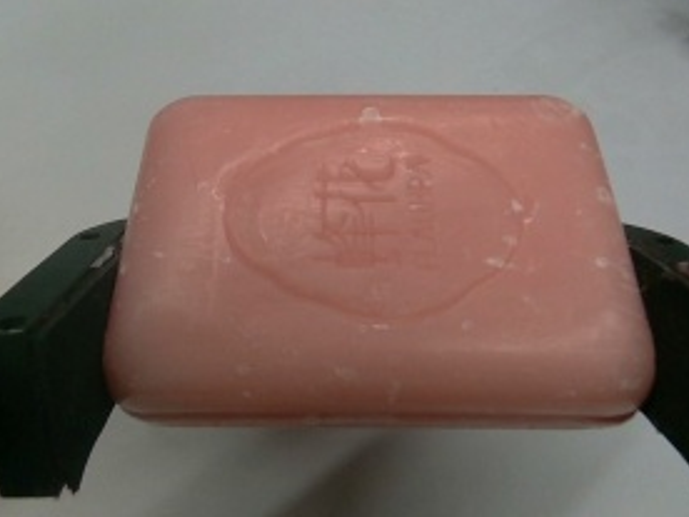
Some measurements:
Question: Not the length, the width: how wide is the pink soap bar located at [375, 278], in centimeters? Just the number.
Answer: 4.9

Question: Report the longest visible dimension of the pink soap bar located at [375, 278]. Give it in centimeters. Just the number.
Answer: 7.2

